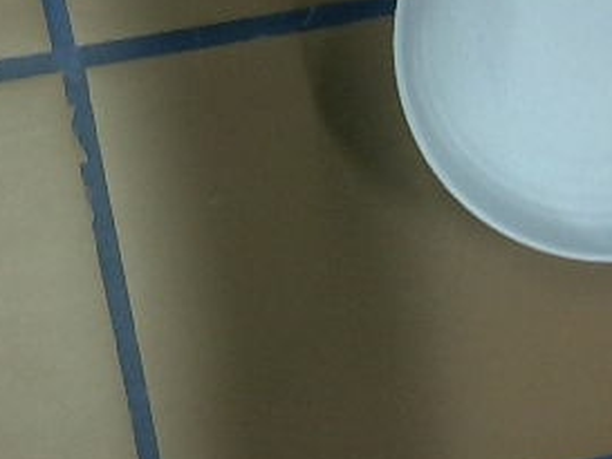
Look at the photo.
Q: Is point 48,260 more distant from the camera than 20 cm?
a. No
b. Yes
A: b
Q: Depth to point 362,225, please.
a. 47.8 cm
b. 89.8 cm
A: a
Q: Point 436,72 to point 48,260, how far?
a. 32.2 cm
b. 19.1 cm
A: b
